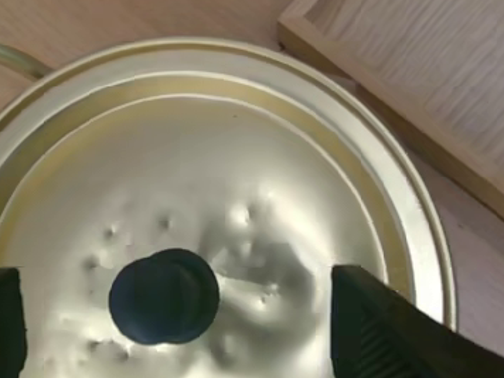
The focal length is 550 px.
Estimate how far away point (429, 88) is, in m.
0.241
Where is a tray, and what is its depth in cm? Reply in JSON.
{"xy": [497, 12], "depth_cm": 24.4}
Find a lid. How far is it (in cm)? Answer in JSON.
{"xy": [220, 150], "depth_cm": 18.4}
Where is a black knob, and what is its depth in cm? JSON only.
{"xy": [163, 296], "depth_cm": 14.7}
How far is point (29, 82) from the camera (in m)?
0.274
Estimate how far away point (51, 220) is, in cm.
18.6
